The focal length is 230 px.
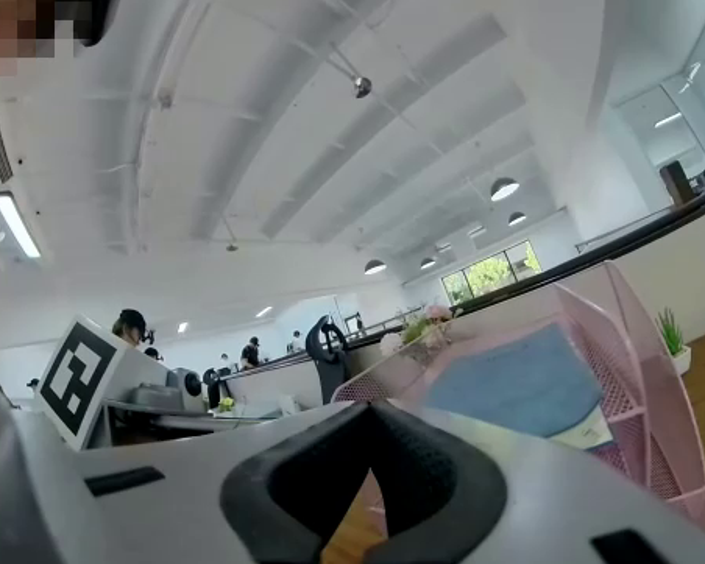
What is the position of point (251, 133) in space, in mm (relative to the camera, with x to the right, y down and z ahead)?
(-1227, -1770, 2468)

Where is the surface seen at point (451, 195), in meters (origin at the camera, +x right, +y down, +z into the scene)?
(2.125, -1.896, 4.675)

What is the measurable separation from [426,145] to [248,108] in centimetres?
271.9

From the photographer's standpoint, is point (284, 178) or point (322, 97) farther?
point (284, 178)

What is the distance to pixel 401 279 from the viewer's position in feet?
20.020

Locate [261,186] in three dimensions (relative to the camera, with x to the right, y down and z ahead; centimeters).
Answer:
(-141.0, -146.1, 338.9)

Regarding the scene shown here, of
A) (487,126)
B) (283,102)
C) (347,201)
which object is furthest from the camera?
(347,201)

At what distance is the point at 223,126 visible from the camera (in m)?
2.227

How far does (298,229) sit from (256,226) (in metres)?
0.882

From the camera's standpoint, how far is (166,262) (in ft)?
12.309

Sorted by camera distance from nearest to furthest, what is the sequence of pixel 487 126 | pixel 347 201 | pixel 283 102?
pixel 283 102, pixel 487 126, pixel 347 201

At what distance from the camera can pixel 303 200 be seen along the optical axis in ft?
13.221

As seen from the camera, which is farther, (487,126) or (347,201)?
(347,201)

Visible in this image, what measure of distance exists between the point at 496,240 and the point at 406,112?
3931 millimetres

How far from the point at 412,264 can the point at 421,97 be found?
424.3 cm

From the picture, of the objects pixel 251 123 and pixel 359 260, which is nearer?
pixel 251 123

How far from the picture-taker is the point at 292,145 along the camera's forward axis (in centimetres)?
288.7

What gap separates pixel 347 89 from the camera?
2.317 meters

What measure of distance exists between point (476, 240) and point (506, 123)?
3020 mm

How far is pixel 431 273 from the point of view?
6135mm

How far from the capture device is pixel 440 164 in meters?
3.876

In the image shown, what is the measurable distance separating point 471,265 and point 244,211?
16.873 feet

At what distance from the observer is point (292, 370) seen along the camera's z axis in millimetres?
1274
